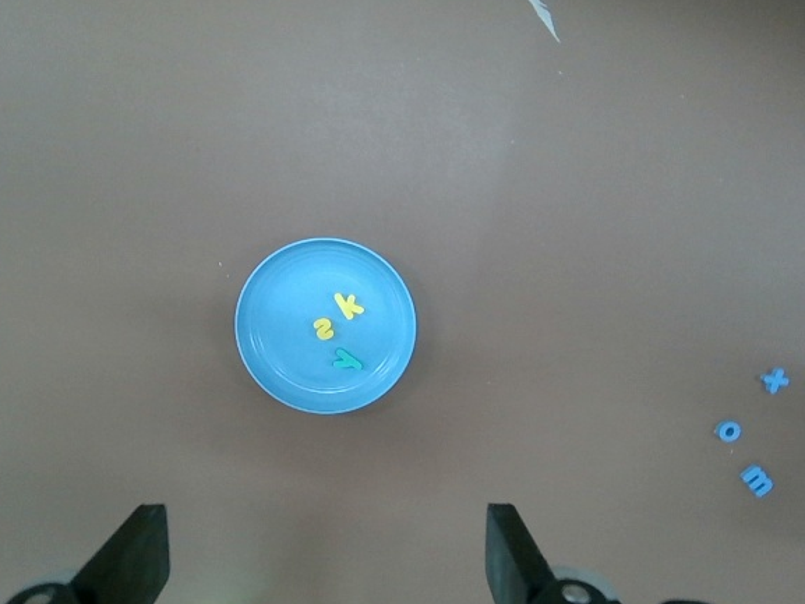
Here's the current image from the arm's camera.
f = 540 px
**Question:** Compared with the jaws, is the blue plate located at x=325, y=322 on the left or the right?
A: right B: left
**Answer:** B

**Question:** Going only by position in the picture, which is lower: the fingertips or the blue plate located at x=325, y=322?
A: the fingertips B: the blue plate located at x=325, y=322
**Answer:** A

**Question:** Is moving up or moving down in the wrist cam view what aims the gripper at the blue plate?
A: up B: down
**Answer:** A

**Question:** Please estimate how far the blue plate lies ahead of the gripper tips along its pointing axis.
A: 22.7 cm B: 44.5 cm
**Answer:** B

